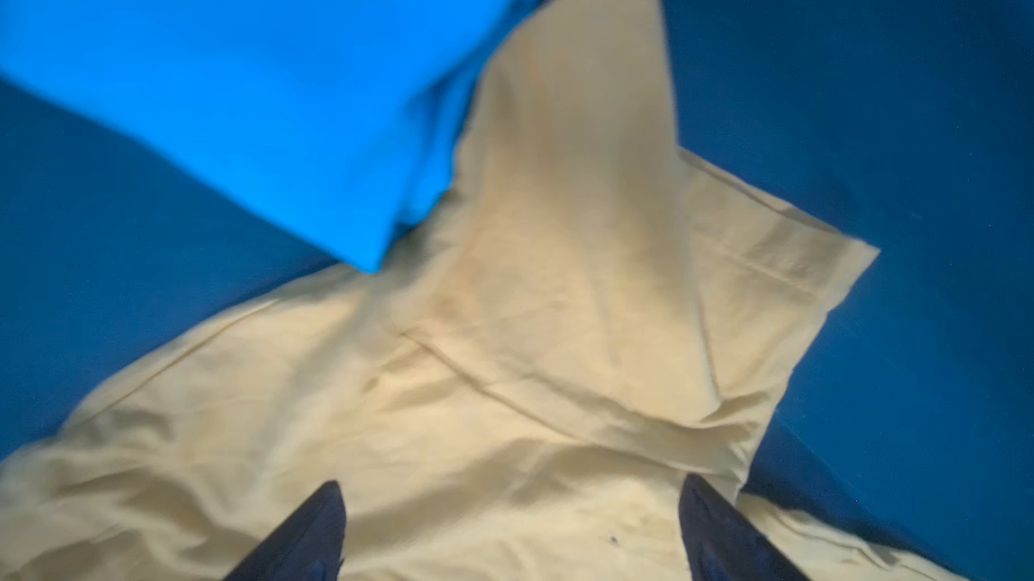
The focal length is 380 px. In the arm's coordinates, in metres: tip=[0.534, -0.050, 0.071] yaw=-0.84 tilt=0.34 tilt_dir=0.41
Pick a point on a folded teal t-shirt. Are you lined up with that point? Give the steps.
Folded teal t-shirt: at (238, 50)
Where the gripper would land: (491, 373)
Offset right in the image: about -0.068 m
Offset up in the image: about 0.100 m
Image right, in the arm's axes = (cos(yaw), sin(yaw)) = (cos(-0.84), sin(-0.84)) = (0.667, -0.745)
Image up, in the arm's axes = (-sin(yaw), cos(yaw)) = (0.745, 0.667)
Move = offset right * image right + offset up * image up = -0.068 * (0.667, -0.745) + 0.100 * (0.745, 0.667) = (0.029, 0.117) m
New position = tip + move = (0.534, -0.050) + (0.029, 0.117) = (0.563, 0.067) m
Length of the move = sqrt(0.029^2 + 0.117^2) = 0.121 m
Lined up (within 0.02 m)? 0.121 >= 0.02, so no
